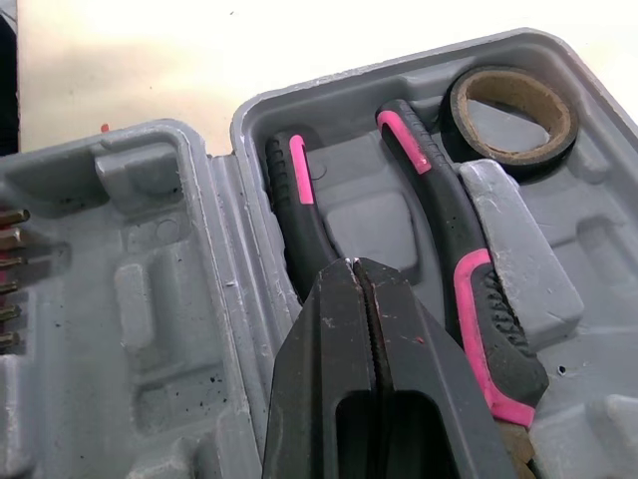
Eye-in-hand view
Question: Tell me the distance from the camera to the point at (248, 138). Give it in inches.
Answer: Roughly 4.6 in

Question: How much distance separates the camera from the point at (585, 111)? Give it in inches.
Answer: Roughly 4.8 in

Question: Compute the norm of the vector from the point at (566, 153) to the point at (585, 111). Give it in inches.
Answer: Roughly 0.5 in

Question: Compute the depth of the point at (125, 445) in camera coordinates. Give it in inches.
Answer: Roughly 3.6 in

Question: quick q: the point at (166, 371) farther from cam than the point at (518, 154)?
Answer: Nope

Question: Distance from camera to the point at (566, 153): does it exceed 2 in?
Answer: Yep

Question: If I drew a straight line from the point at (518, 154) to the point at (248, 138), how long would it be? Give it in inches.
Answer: Roughly 3.3 in

